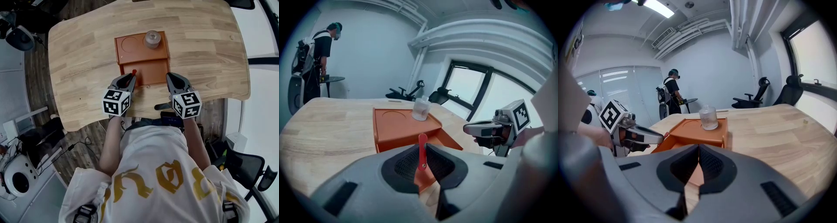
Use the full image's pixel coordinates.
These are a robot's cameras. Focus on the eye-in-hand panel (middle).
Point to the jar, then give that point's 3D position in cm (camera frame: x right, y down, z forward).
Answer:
[421,108], at (0.4, -1.1, 23.3)

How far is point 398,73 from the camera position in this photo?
176.1 centimetres

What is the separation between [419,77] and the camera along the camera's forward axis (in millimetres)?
1789

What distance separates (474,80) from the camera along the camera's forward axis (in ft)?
3.419

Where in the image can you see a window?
[475,93]

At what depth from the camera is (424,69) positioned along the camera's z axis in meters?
1.642

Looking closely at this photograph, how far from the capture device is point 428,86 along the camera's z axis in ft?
5.148

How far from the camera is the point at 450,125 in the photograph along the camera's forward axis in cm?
47.4

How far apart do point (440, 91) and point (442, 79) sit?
0.403 metres

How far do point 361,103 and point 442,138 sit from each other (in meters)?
0.493

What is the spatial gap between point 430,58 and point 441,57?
0.338 meters

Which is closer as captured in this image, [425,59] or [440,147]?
[440,147]

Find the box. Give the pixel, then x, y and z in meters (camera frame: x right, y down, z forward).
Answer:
[406,126], at (-0.044, 0.046, 0.198)

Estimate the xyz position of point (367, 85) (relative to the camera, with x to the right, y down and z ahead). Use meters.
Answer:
(-1.418, -0.706, 1.441)

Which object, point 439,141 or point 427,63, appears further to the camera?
point 427,63

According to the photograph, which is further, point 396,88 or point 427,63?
point 396,88

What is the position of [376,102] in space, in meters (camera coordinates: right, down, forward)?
(-0.300, -0.063, 0.408)

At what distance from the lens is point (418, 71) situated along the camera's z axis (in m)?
1.598

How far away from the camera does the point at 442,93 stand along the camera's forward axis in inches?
48.34

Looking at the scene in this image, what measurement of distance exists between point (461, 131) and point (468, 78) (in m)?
1.312

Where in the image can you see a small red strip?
(422,150)
